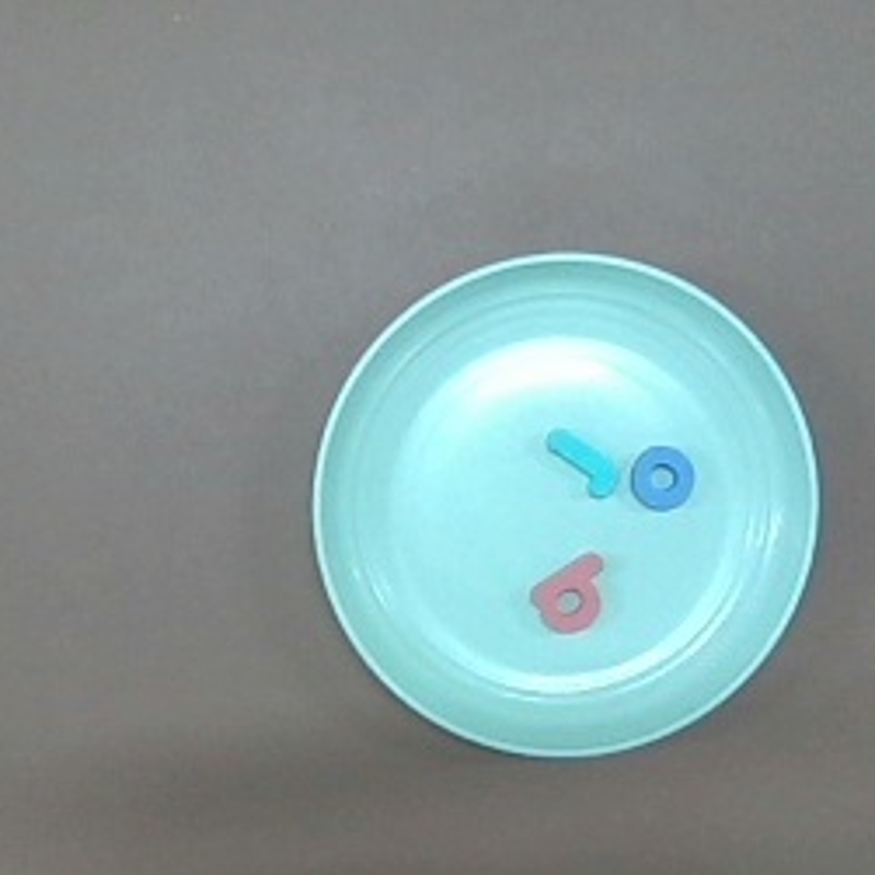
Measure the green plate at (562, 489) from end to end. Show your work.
Physical span ≈ 19.6 cm
Opposite edges: (315, 505), (817, 505)
Span in the image = 817 − 315 = 502 px
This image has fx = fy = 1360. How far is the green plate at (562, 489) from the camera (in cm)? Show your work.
Depth = focal length × physical span / span in the image = 1360 × 19.6 / 502 = 53.1 cm
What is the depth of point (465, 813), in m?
0.57
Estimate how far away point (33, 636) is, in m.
0.56
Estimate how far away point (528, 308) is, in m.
0.53
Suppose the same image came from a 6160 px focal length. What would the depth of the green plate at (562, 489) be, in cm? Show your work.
Depth = focal length × physical span / span in the image = 6160 × 19.6 / 502 = 240.5 cm
